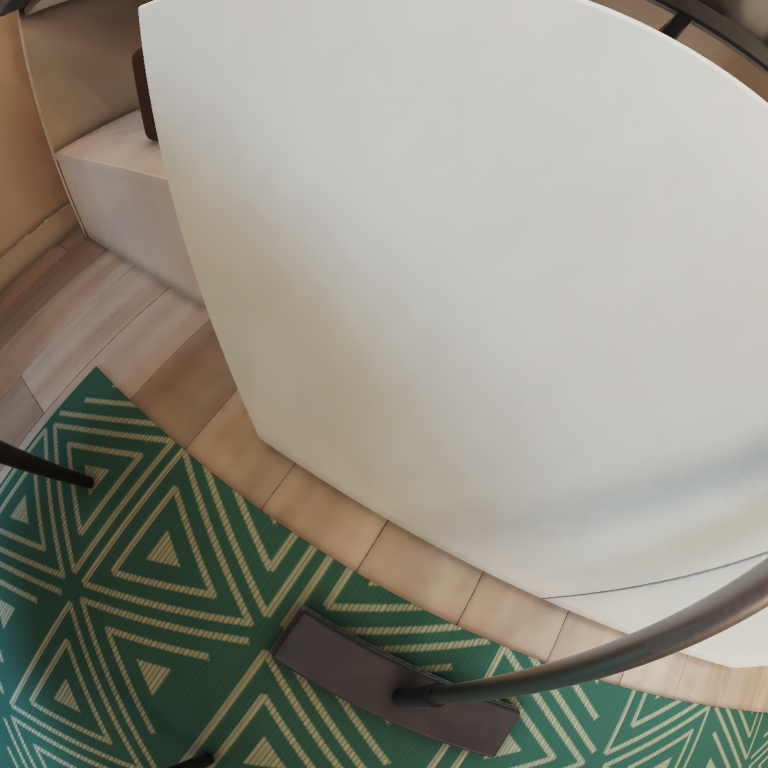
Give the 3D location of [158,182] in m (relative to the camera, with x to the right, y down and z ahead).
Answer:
(-0.308, -0.275, 0.388)

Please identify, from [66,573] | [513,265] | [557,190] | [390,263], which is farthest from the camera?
[66,573]

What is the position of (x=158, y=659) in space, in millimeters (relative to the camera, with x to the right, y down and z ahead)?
(-271, 331, 298)

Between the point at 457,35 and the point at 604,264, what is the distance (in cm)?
7.8

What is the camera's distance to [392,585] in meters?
0.397

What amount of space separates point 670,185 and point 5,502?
2.538 feet

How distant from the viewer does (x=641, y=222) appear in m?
0.077

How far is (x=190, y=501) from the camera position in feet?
1.363

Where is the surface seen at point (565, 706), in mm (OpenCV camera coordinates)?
(235, 417, 307)

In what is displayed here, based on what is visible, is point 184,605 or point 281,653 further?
point 184,605

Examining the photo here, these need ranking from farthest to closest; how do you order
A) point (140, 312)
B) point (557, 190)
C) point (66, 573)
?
point (140, 312) > point (66, 573) > point (557, 190)

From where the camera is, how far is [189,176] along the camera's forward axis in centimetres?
15.7

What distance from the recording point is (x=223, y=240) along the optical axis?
185 mm

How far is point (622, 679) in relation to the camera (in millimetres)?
326

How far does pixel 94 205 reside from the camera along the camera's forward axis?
21.61 inches

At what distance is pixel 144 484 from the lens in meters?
0.416

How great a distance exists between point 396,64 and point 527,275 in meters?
0.078

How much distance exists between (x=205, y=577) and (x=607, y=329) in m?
0.463

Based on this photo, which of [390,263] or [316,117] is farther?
[390,263]

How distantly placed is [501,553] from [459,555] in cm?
8.8

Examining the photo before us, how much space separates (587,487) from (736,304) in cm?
13.1

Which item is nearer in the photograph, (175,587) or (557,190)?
(557,190)

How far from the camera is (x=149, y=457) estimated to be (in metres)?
0.437
